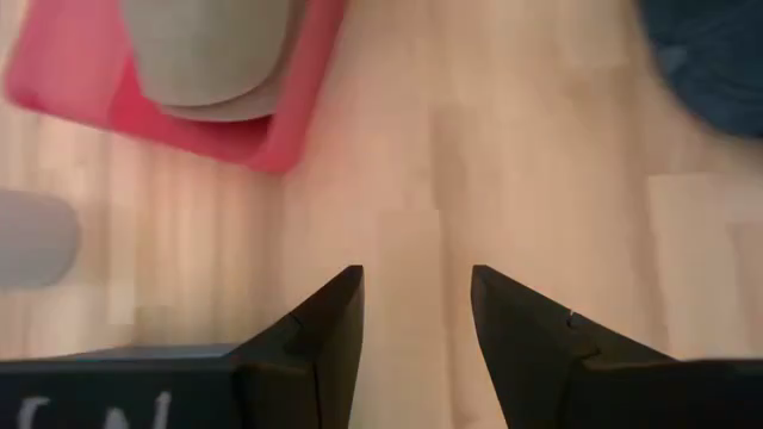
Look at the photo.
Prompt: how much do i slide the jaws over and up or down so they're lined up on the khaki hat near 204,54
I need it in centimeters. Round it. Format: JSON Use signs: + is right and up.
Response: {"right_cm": -12, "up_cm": 7}

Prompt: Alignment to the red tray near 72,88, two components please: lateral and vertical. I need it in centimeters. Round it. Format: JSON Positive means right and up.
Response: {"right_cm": -25, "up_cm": 5}

